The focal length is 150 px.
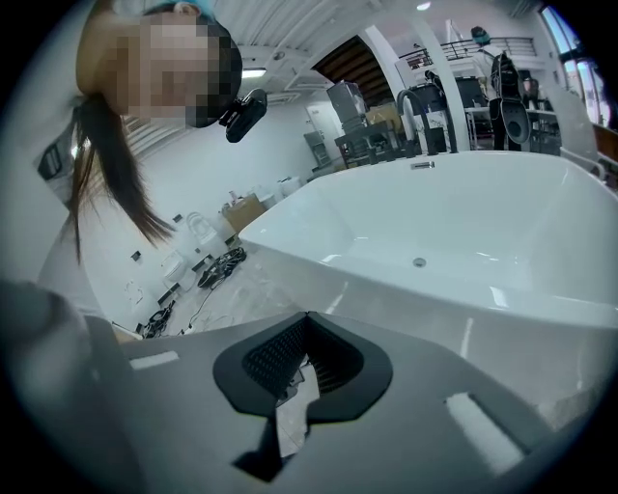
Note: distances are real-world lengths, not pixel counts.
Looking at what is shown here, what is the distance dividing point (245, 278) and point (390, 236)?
140.2 centimetres

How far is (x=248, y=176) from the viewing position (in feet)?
9.77

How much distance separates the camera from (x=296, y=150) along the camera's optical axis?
142.34 inches

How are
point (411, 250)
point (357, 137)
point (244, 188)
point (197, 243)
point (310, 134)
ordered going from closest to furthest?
point (411, 250), point (357, 137), point (197, 243), point (244, 188), point (310, 134)

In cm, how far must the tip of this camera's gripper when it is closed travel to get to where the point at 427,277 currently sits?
72.8

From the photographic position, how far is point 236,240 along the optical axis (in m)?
2.82

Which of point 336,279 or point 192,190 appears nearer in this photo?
point 336,279

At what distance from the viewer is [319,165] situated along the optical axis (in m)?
3.98

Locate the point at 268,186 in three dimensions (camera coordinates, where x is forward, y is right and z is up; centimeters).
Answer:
(331.8, -95.9, 134.2)

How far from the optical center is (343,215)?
3.293 feet

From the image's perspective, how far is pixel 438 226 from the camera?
0.57 m

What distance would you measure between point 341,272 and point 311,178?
401.4 cm

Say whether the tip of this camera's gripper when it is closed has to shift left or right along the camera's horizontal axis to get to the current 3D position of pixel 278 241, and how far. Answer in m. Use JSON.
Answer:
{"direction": "left", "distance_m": 0.167}

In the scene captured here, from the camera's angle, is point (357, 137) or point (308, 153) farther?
point (308, 153)

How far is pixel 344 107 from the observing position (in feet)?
7.55

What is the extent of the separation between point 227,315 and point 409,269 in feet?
4.51

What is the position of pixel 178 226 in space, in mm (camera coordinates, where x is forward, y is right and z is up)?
(2250, -2501, 316)

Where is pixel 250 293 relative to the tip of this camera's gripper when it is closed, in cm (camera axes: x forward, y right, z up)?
(111.3, -51.4, -40.3)

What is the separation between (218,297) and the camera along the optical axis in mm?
1387

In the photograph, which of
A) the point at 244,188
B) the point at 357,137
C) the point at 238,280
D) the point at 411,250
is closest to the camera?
the point at 411,250

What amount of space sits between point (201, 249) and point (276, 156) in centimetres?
274.9

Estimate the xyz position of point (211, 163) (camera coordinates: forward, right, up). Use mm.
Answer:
(2458, -1977, 1616)

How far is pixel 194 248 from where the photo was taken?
249.2 centimetres

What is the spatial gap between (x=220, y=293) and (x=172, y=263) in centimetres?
133.5

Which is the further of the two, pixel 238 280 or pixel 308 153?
pixel 308 153

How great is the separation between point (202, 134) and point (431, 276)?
13.051 ft

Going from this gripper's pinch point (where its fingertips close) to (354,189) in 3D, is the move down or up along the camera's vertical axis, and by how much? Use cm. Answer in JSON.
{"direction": "up", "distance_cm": 37.5}
